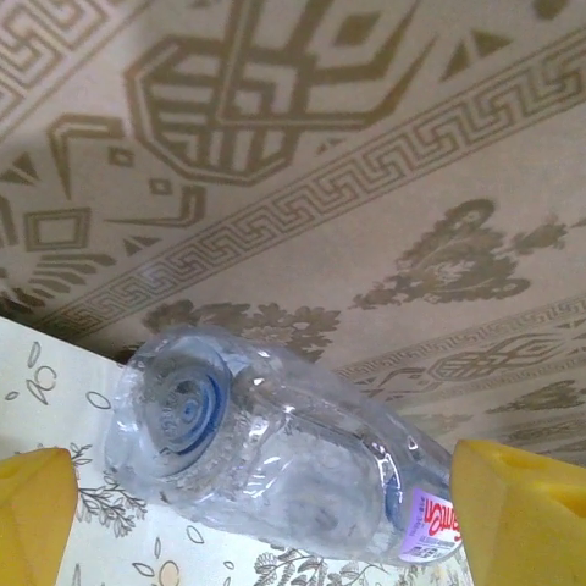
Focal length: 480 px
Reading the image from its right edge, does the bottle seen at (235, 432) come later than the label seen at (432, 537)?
Yes

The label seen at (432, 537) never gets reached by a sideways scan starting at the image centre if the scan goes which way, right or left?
Left

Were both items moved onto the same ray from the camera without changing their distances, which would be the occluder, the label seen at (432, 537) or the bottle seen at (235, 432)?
The bottle

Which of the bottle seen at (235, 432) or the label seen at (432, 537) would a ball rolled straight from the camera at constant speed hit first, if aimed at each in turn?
The bottle

